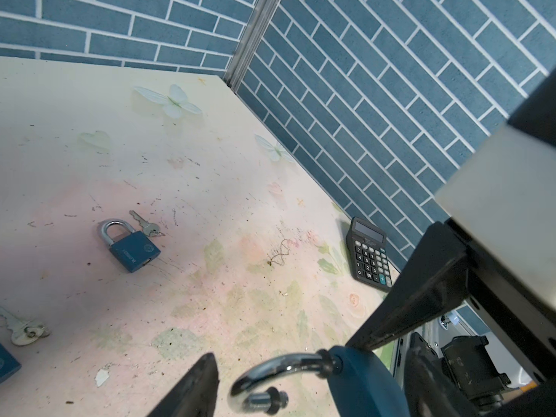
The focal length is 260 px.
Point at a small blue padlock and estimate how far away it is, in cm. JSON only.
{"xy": [135, 251], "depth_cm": 29.2}
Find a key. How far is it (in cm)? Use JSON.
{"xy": [150, 228], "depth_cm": 33.0}
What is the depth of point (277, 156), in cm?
63.2
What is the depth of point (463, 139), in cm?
57.1
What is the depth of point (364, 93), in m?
0.622
